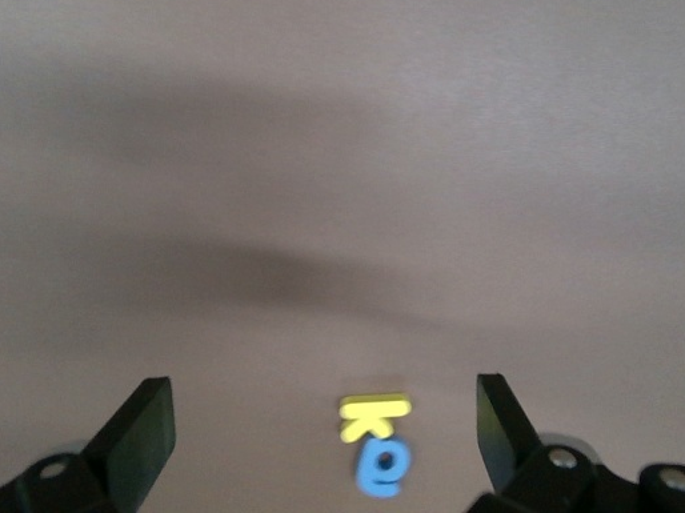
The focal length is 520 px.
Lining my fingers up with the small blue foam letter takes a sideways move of 0.025 m right.
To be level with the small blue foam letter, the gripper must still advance 0.096 m.
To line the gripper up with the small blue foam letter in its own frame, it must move 0.091 m down.
